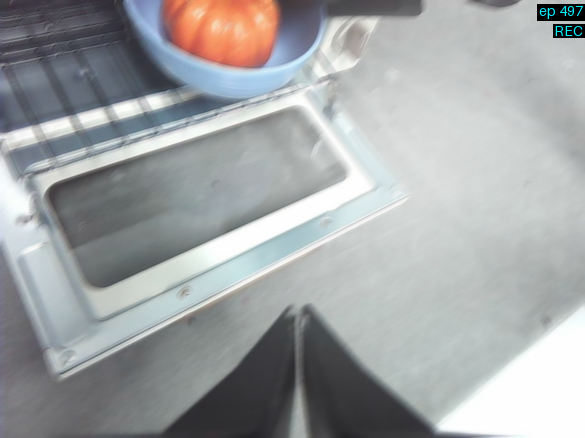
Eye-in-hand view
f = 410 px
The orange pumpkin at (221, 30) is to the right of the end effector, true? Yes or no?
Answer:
no
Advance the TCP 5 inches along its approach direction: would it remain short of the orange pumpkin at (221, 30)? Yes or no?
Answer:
yes
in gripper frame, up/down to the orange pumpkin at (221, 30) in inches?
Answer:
3.6 up
